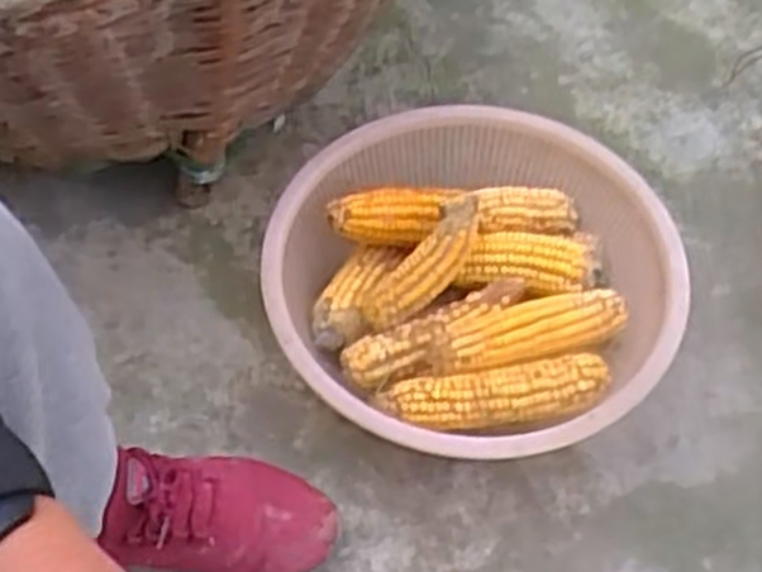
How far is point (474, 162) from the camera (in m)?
0.678
